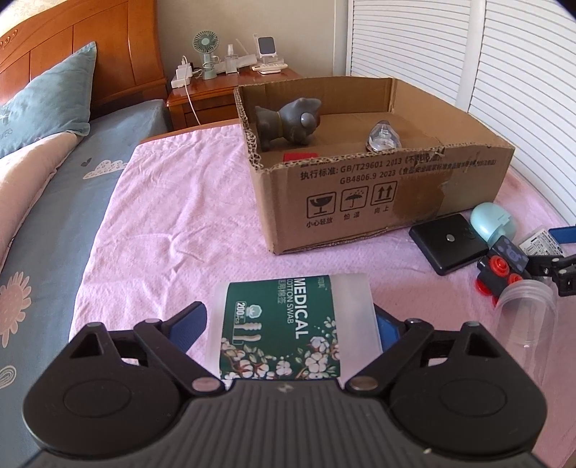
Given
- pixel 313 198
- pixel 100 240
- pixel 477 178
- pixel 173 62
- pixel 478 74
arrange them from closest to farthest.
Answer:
pixel 313 198
pixel 477 178
pixel 100 240
pixel 478 74
pixel 173 62

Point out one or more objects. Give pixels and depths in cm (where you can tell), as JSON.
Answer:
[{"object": "pink blanket", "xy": [173, 223], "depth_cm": 23.5}, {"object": "cardboard box", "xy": [378, 161], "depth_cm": 15.9}, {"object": "small clear bottle", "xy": [383, 138]}, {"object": "grey toy animal", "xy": [288, 122], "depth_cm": 26.4}, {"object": "cotton swab box", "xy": [288, 327]}]

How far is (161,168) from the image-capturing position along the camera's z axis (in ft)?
0.997

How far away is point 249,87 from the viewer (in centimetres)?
31.7

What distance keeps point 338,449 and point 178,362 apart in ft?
0.166

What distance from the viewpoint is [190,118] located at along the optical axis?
0.788 metres

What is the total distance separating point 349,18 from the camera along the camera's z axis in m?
0.896

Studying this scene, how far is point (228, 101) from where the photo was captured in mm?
783

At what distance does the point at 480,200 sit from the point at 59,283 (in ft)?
1.768

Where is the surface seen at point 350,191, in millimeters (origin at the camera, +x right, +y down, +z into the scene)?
(43, -33, 172)

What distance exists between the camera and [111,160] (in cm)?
52.7

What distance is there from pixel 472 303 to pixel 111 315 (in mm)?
277

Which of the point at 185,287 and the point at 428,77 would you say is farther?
the point at 428,77

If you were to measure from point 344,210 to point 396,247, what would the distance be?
2.32 inches

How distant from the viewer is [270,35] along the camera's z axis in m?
0.943

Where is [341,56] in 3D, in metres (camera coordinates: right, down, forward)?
(0.277, -0.904, 1.065)

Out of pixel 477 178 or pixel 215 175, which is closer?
pixel 477 178

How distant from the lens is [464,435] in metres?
0.035
